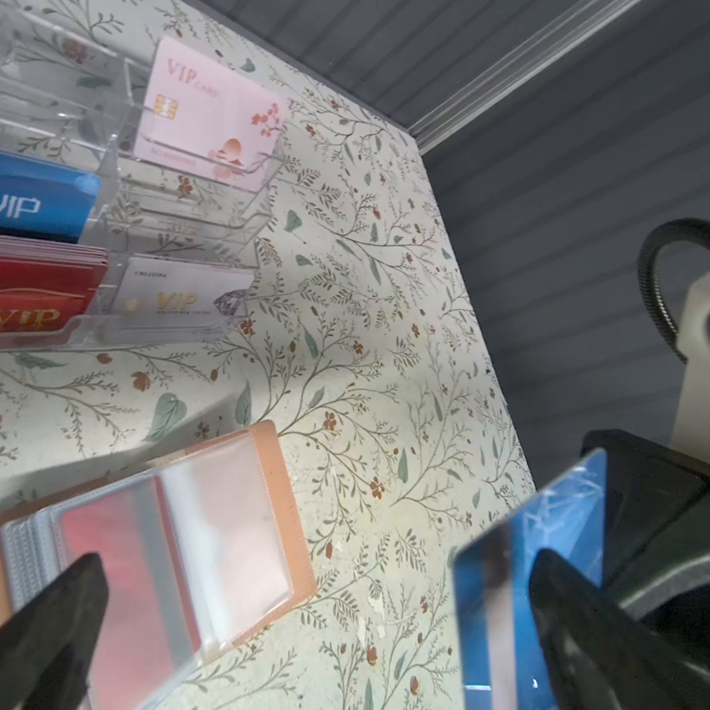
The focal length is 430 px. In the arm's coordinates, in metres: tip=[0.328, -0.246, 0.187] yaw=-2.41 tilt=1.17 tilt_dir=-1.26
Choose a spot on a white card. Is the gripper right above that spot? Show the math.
White card: at (180, 296)
Spot straight below the gripper: (54, 591)
Offset right in the picture ≈ 0.019 m
Offset up in the picture ≈ 0.145 m
Picture right, in the arm's axes = (cos(yaw), sin(yaw)) = (cos(-2.41), sin(-2.41)) = (-0.744, -0.668)
Picture up, in the arm's axes = (-sin(yaw), cos(yaw)) = (0.668, -0.744)
Move = offset right × picture right + offset up × picture up = 0.019 × (-0.744, -0.668) + 0.145 × (0.668, -0.744) = (0.083, -0.121) m
Target = tip + move = (0.328, -0.246) + (0.083, -0.121) = (0.411, -0.367) m
Distance to move = √(0.083² + (-0.121)²) = 0.147 m
Lined up (within 0.02 m)? 0.147 ≥ 0.02, so no
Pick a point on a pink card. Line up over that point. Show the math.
Pink card: at (214, 115)
Spot straight below the gripper: (54, 591)
Offset right in the picture ≈ -0.007 m (measured in the arm's xy plane; from this camera angle, the point appears right of the landing spot)
Offset up in the picture ≈ 0.218 m
Picture right, in the arm's axes = (cos(yaw), sin(yaw)) = (cos(-2.41), sin(-2.41)) = (-0.744, -0.668)
Picture up, in the arm's axes = (-sin(yaw), cos(yaw)) = (0.668, -0.744)
Move = offset right × picture right + offset up × picture up = -0.007 × (-0.744, -0.668) + 0.218 × (0.668, -0.744) = (0.151, -0.158) m
Target = tip + move = (0.328, -0.246) + (0.151, -0.158) = (0.479, -0.404) m
Distance to move = √(0.151² + (-0.158)²) = 0.219 m
Lined up before the move (within 0.02 m)? 0.219 ≥ 0.02, so no
